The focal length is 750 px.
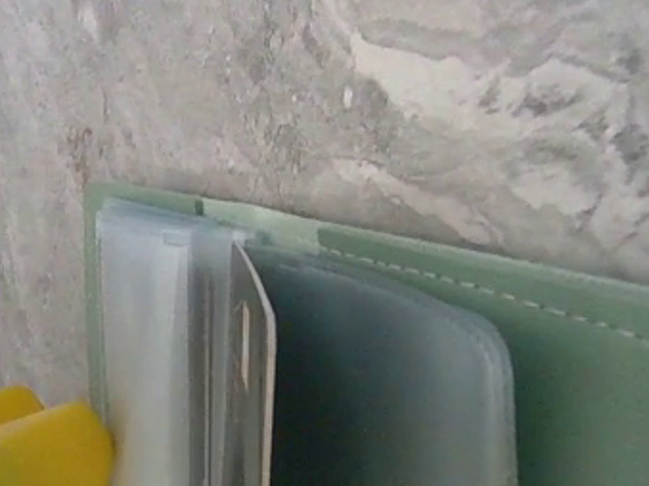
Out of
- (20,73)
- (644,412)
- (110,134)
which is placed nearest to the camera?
(644,412)

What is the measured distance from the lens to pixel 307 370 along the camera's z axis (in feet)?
0.368

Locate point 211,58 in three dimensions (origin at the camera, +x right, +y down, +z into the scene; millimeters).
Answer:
(-22, -36, 148)

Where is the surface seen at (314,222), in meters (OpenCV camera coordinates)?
(-0.002, -0.003, 0.112)

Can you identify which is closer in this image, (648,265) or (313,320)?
(648,265)

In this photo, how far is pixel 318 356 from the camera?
0.357ft

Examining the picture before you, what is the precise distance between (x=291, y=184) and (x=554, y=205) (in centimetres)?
5.1

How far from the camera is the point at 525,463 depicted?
7.9cm

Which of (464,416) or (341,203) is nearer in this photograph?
(464,416)

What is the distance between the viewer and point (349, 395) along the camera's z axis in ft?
0.337

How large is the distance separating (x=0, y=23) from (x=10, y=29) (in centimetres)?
2.3

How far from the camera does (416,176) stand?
3.77 inches

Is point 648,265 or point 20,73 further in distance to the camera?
point 20,73

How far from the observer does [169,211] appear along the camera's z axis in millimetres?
161

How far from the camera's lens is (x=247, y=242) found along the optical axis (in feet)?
0.418

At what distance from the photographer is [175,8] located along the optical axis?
0.537 feet

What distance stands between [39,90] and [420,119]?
0.728 ft

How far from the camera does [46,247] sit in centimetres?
26.7

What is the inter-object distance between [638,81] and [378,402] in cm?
4.8

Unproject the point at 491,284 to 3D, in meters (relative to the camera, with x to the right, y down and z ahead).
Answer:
(0.018, 0.005, 0.083)

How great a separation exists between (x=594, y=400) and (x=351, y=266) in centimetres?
4.2

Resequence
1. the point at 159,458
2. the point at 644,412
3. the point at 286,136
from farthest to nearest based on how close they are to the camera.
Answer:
1. the point at 159,458
2. the point at 286,136
3. the point at 644,412
